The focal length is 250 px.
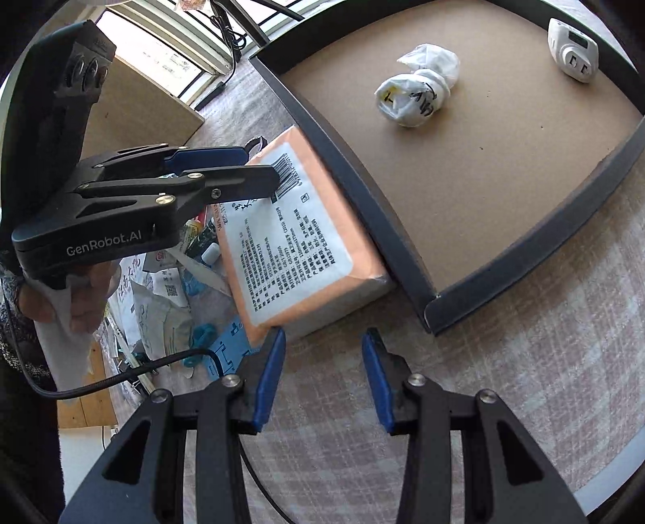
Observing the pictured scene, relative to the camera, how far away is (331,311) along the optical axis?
0.116 meters

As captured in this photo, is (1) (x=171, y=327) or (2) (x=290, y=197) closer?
(2) (x=290, y=197)

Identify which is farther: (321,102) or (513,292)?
(321,102)

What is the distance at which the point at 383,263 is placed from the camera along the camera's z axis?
9.9 centimetres

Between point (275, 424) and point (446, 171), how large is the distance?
0.688 feet

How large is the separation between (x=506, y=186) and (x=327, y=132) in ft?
0.364

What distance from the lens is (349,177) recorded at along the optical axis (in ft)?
0.359

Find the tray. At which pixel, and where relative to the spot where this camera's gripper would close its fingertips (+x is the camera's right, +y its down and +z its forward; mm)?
(513, 260), offset (68, -39, -59)

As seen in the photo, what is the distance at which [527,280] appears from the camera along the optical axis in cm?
10.2

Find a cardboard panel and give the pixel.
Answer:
[133, 113]

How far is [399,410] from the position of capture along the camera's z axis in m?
0.067

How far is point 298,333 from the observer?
0.132 meters

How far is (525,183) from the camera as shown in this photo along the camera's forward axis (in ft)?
0.344

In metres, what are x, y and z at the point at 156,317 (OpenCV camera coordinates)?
(-0.147, 0.043, 0.179)

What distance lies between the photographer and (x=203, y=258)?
20.4 cm

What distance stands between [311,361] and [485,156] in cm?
17.3

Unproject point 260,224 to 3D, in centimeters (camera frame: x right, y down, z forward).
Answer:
(-3.4, -2.3, 12.8)

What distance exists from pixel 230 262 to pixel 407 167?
0.404 feet

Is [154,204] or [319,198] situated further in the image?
[319,198]
